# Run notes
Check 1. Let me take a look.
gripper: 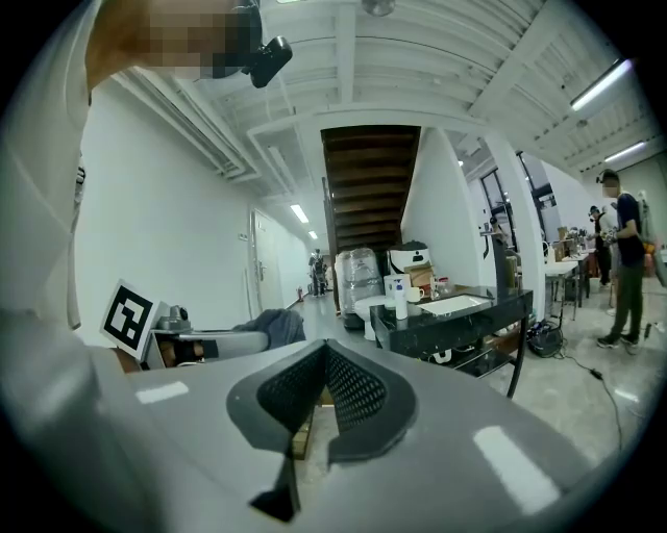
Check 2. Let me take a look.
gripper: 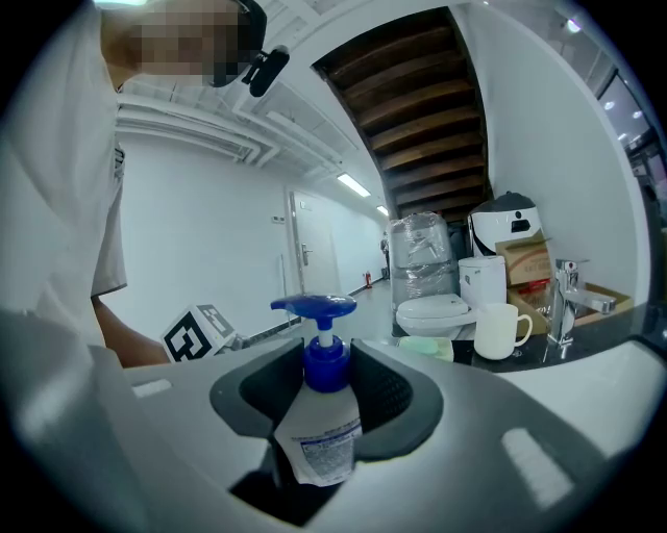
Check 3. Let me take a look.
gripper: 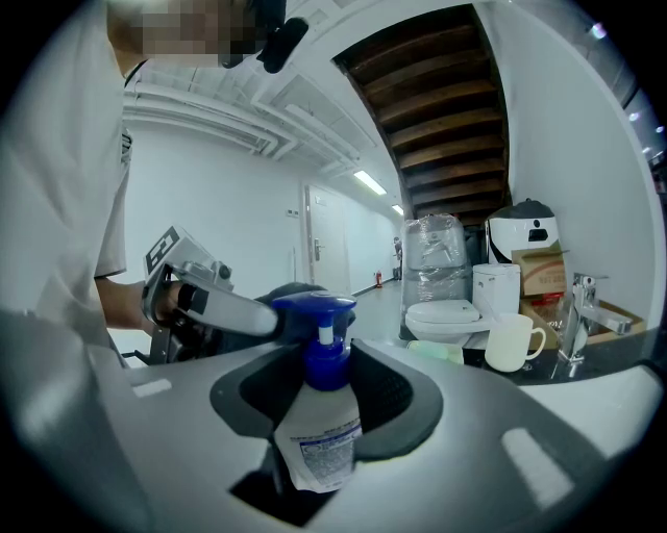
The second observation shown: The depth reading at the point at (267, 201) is 1.91 meters.
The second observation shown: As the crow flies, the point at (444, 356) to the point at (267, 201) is 2.21 meters.
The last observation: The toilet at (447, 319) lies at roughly 0.71 meters from the camera.
